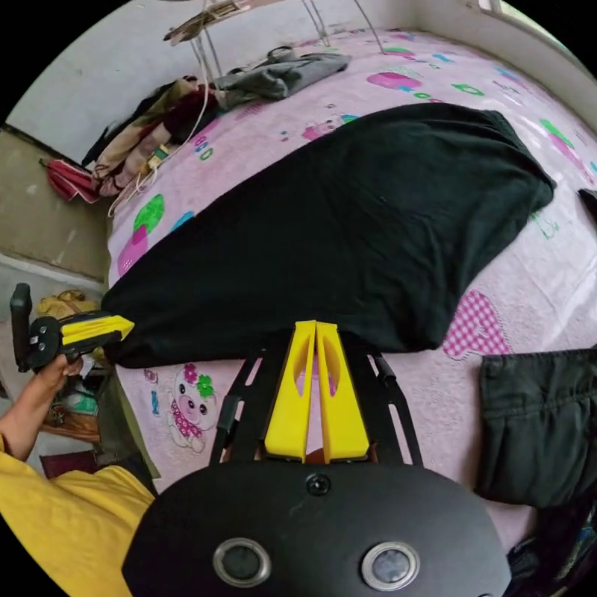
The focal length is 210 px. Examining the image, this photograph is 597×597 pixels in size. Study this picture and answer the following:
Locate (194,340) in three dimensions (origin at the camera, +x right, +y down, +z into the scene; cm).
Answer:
(-17.3, 6.6, 32.0)

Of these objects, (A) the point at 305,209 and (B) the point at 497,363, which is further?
(A) the point at 305,209

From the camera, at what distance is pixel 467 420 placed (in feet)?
0.58

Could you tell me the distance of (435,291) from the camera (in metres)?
0.22

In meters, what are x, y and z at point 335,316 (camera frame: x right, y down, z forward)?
(0.046, 0.021, 0.258)

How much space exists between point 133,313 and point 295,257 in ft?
1.26

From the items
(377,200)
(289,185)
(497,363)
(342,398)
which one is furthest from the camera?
(289,185)

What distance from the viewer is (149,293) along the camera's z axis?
15.09 inches

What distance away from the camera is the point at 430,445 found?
0.601 ft

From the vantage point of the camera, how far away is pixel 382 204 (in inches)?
10.58

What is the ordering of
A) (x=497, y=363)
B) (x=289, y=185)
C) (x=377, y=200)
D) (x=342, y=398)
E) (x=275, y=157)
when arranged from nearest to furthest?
1. (x=342, y=398)
2. (x=497, y=363)
3. (x=377, y=200)
4. (x=289, y=185)
5. (x=275, y=157)

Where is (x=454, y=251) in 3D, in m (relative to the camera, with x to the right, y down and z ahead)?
(0.199, -0.067, 0.224)

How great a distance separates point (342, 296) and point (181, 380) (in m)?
0.31

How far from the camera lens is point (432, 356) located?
0.712 feet

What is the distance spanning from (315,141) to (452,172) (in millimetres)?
234

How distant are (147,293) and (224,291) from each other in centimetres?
21.6

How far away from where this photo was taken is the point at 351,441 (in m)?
0.06

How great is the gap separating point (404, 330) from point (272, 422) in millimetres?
208

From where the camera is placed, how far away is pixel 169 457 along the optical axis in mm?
297

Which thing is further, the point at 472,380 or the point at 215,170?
the point at 215,170

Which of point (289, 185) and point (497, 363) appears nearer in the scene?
point (497, 363)

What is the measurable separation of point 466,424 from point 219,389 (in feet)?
1.17

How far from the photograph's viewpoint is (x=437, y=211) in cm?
24.2
